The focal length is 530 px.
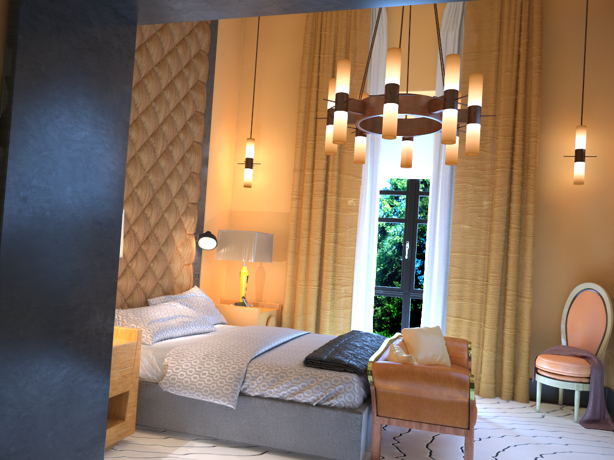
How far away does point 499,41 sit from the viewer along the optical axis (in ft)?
16.9

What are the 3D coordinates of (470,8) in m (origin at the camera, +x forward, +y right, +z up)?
(5.23, 1.61, 2.30)

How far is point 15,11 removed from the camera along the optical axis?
63.7 inches

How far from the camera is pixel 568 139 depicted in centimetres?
507

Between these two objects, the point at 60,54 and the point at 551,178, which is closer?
the point at 60,54

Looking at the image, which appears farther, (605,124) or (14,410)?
(605,124)

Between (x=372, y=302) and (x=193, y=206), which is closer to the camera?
(x=193, y=206)

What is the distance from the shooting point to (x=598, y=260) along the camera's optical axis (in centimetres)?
495

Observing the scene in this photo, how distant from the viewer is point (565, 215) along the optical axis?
504cm

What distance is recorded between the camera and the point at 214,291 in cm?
576

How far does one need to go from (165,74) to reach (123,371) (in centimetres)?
254

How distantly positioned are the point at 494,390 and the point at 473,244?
1.38 metres

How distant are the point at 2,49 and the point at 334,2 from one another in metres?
1.09

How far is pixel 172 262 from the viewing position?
15.6 ft

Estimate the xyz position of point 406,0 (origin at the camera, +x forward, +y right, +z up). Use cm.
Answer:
(183, 34, 83)

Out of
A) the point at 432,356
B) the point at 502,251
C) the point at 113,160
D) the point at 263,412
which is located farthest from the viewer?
the point at 502,251

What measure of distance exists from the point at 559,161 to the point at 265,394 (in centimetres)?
367

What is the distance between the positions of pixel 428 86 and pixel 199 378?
380 cm

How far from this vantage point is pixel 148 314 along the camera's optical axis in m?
3.98

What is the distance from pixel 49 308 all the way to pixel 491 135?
4431mm

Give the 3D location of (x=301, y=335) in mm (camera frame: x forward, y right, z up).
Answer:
(4527, -49, -806)

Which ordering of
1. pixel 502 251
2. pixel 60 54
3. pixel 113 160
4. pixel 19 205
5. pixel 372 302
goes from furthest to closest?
1. pixel 372 302
2. pixel 502 251
3. pixel 113 160
4. pixel 60 54
5. pixel 19 205

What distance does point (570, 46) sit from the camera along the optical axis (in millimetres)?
5107
